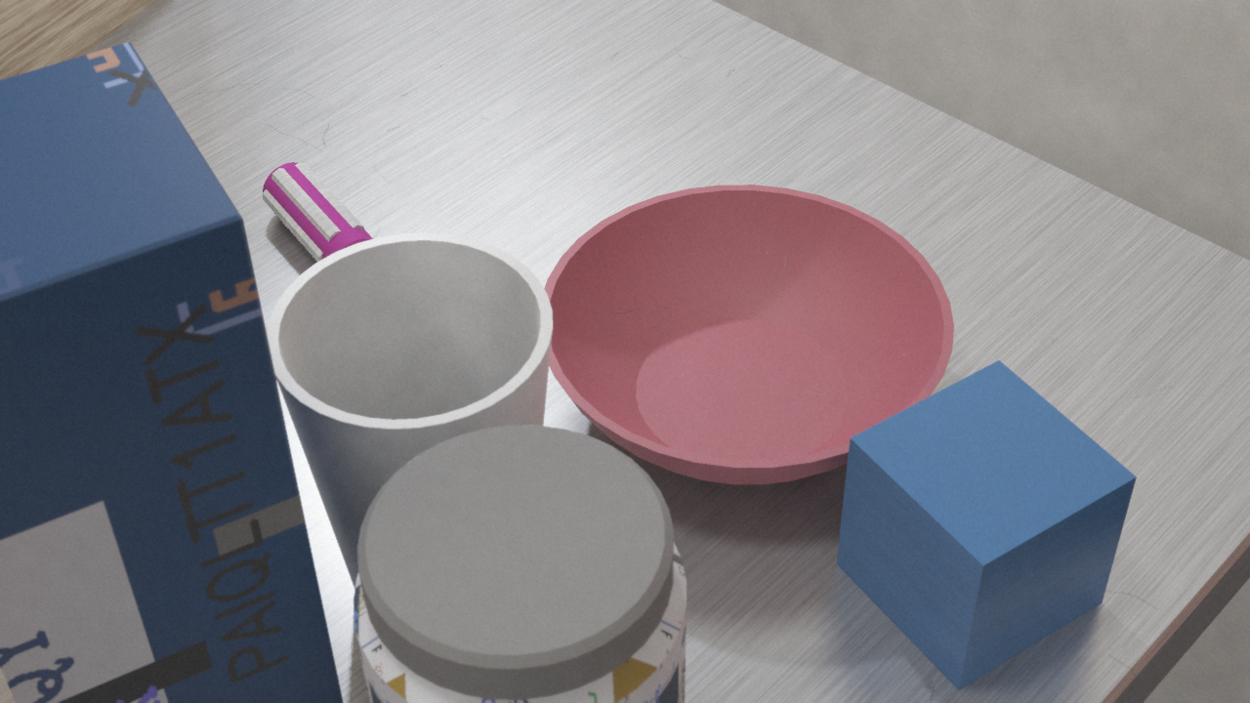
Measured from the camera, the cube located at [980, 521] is 46.7 cm away.
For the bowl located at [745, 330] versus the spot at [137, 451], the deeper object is the bowl located at [745, 330].
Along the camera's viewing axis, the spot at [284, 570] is 41.7 cm out.
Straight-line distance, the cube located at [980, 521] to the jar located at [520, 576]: 13.9 cm.
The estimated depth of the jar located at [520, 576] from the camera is 38.8 cm.
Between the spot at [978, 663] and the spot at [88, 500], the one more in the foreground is the spot at [88, 500].
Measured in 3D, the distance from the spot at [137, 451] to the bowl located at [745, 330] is 26.3 cm.
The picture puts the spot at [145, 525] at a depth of 38.6 cm.
